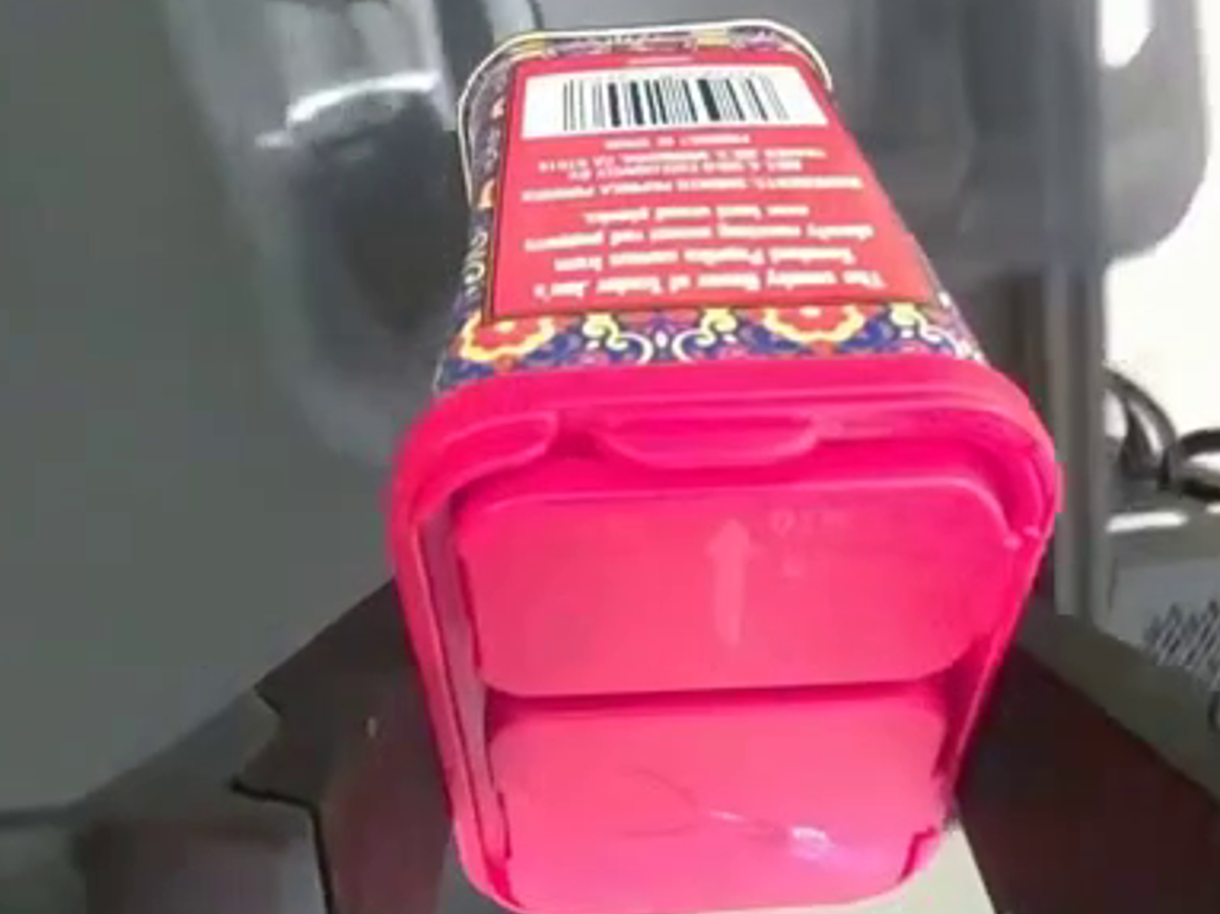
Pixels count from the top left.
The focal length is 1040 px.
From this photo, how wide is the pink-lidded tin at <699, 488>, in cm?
4.5cm
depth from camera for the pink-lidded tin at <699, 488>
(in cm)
7.0cm
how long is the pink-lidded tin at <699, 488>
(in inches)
3.9in
